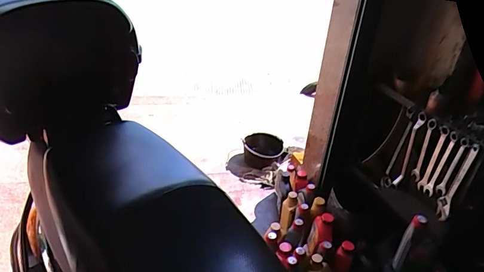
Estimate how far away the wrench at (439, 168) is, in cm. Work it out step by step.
Edges: (455, 131), (426, 194)
Physical size across the view ≈ 23.7 cm
Apparent size = √((455 - 426)² + (194 - 131)²) = 69 px
Focal length ≈ 380 px
Depth = focal length × physical size / apparent size = 380 × 23.7 / 69 = 130.5 cm
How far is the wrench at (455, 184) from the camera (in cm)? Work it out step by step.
Edges: (474, 143), (438, 220)
Physical size across the view ≈ 28.1 cm
Apparent size = √((474 - 438)² + (220 - 143)²) = 85 px
Depth = focal length × physical size / apparent size = 380 × 28.1 / 85 = 125.6 cm
